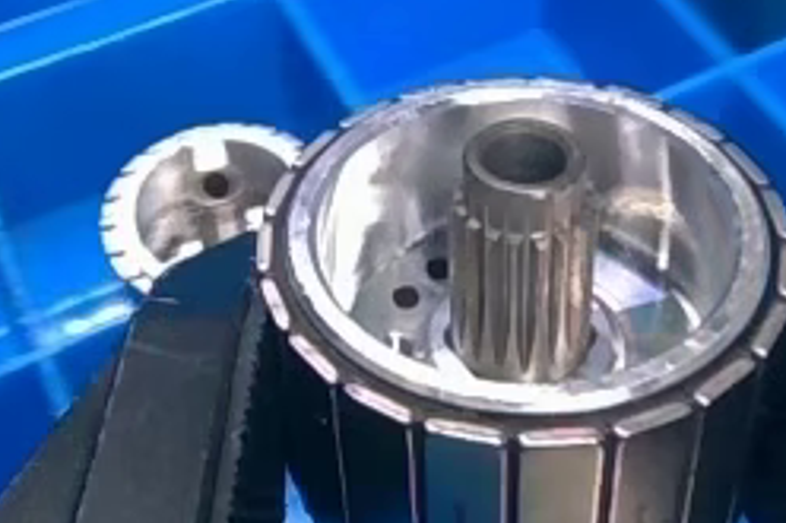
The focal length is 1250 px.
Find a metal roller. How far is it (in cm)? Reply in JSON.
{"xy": [524, 347], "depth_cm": 8.0}
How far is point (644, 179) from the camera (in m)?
0.089
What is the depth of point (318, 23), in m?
0.219
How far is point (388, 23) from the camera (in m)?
0.227
